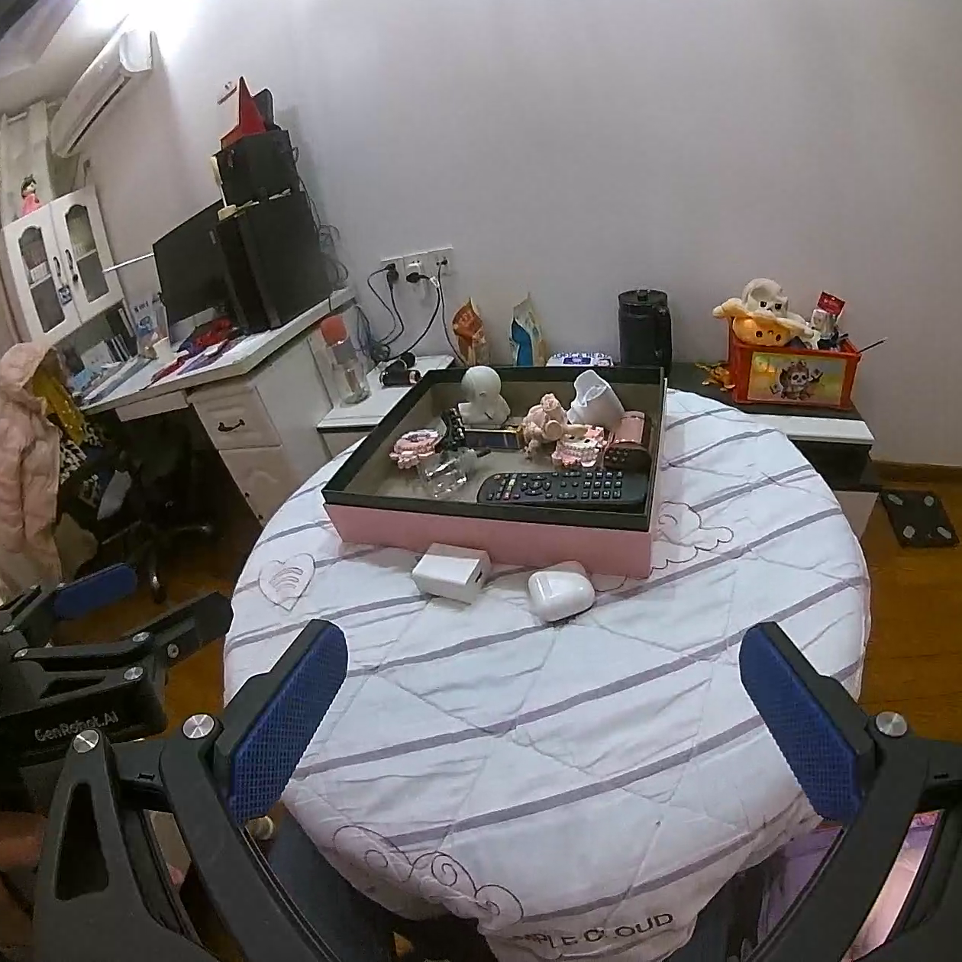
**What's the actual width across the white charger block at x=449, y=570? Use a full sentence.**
The width of the white charger block at x=449, y=570 is 2.2 in.

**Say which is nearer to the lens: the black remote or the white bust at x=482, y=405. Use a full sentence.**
Of the white bust at x=482, y=405 and the black remote, the one nearer the lens is the black remote.

